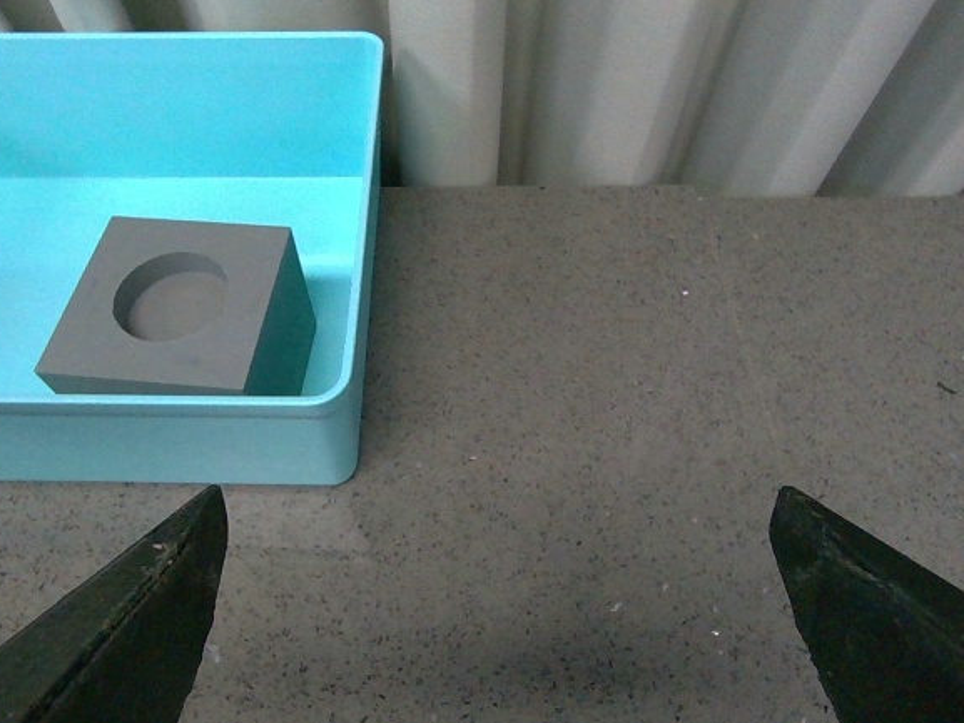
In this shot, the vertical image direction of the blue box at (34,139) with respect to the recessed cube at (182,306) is up.
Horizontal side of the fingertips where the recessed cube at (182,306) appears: left
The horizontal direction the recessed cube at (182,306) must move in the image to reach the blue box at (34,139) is left.
